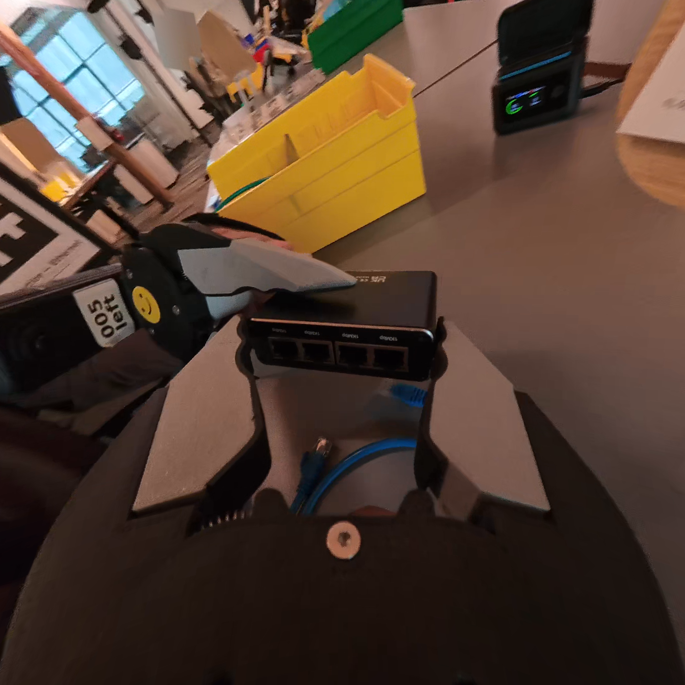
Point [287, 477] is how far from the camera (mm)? Approximately 215 mm.
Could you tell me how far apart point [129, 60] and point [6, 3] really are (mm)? Approximately 1435 mm.
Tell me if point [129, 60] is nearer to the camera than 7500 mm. Yep.
